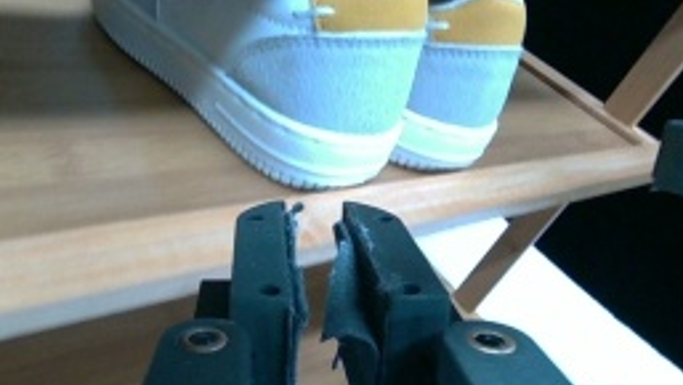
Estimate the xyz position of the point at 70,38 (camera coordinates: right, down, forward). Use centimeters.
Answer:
(-10.4, -5.9, 21.1)

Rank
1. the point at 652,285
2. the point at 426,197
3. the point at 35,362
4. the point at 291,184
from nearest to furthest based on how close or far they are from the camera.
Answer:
1. the point at 291,184
2. the point at 426,197
3. the point at 35,362
4. the point at 652,285

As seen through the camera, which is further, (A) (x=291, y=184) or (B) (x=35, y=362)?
(B) (x=35, y=362)

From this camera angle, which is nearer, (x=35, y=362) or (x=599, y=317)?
(x=35, y=362)

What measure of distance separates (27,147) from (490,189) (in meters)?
0.17

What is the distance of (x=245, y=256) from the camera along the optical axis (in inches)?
3.46

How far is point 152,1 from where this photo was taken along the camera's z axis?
20.1 centimetres

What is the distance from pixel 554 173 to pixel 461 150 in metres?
0.07

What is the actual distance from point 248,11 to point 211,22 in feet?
0.06

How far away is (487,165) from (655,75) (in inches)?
6.00

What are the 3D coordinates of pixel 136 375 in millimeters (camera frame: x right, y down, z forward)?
(-116, 104, 309)

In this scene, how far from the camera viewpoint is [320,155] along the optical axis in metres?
0.18

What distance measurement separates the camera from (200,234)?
15.1 centimetres

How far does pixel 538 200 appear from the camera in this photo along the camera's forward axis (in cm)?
25.1

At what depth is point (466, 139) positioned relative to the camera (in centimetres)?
22.5

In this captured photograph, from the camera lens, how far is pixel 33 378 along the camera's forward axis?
0.28m

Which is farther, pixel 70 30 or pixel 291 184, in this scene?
pixel 70 30

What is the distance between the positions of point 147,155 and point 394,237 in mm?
106

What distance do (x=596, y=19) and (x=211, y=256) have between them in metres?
0.92

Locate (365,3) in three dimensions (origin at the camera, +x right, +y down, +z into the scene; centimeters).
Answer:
(0.6, -5.2, 16.5)

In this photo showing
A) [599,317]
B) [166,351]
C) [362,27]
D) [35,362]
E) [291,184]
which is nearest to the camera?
[166,351]

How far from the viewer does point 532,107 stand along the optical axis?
341 millimetres

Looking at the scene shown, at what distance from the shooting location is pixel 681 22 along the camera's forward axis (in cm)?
33.6
